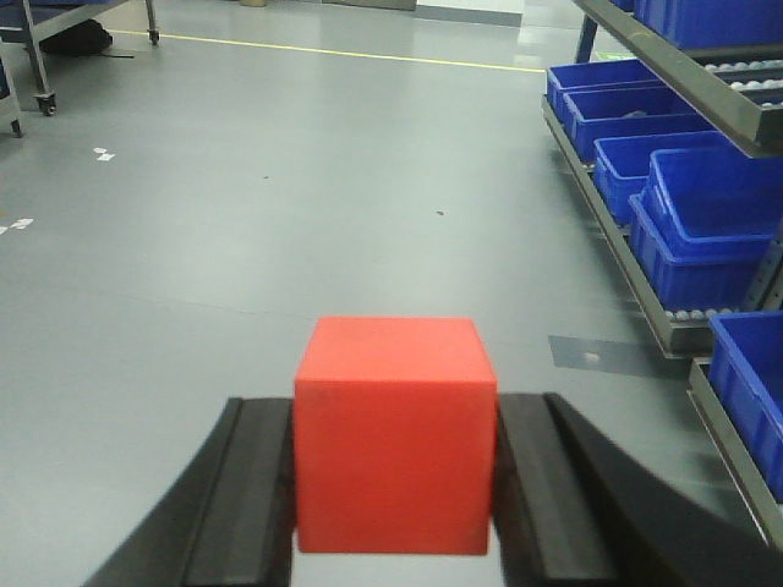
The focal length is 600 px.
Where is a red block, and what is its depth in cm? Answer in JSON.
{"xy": [395, 400], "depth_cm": 9.9}
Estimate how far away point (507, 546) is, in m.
0.10
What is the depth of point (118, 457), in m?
1.27
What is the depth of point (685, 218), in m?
1.59
